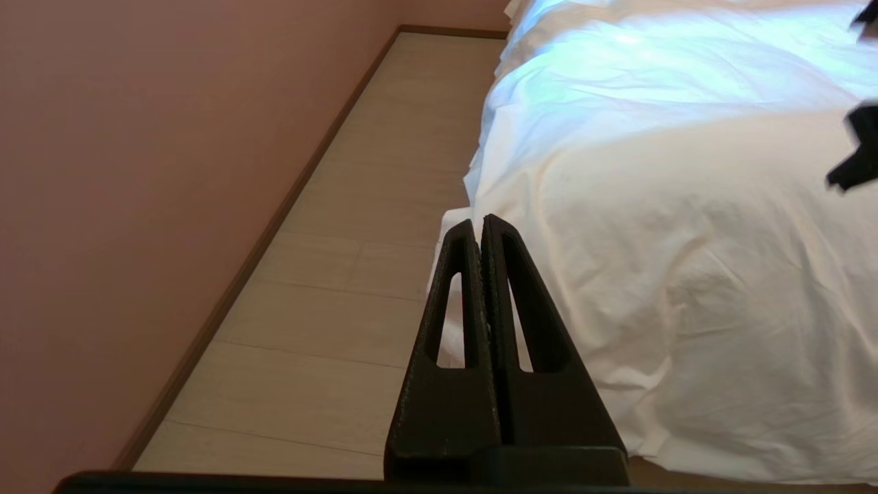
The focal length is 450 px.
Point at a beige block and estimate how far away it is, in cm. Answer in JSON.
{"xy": [190, 450], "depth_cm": 85.1}
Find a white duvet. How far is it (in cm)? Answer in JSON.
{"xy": [666, 139], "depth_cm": 56.5}
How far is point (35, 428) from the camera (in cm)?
63.8
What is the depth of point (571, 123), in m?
0.620
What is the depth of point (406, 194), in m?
1.420
